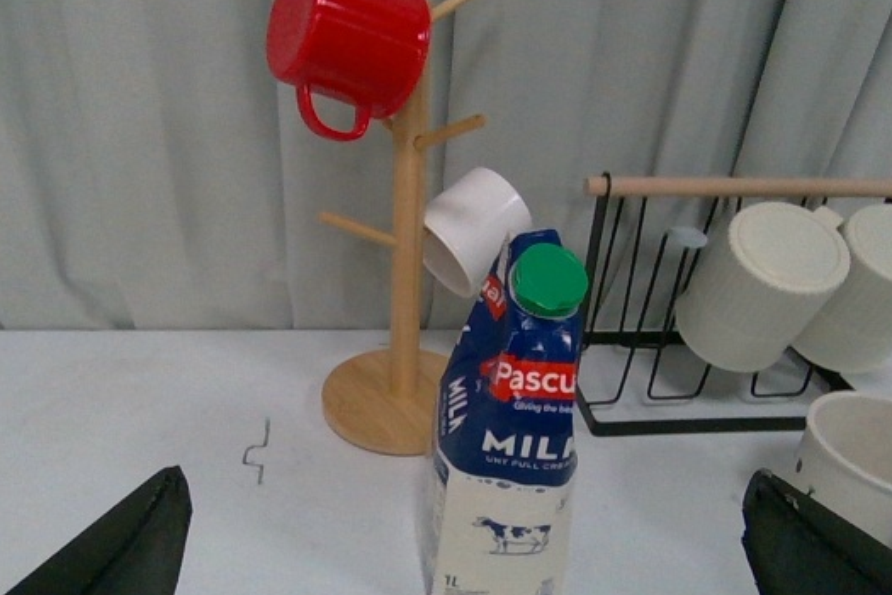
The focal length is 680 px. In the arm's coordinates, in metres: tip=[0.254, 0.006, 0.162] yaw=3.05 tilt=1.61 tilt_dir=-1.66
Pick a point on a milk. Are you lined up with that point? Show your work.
Milk: at (507, 442)
Spot straight below the gripper: below the picture
Offset right in the picture ≈ 0.044 m
Offset up in the picture ≈ 0.150 m
Picture right, in the arm's axes = (cos(yaw), sin(yaw)) = (cos(3.05), sin(3.05)) = (-0.996, 0.091)
Picture up, in the arm's axes = (-sin(yaw), cos(yaw)) = (-0.091, -0.996)
Move = offset right × picture right + offset up × picture up = 0.044 × (-0.996, 0.091) + 0.150 × (-0.091, -0.996) = (-0.057, -0.145) m
New position = tip + move = (0.254, 0.006) + (-0.057, -0.145) = (0.197, -0.139) m
Distance to move = √((-0.057)² + (-0.145)²) = 0.156 m
Lined up (within 0.02 m)? 0.156 ≥ 0.02, so no
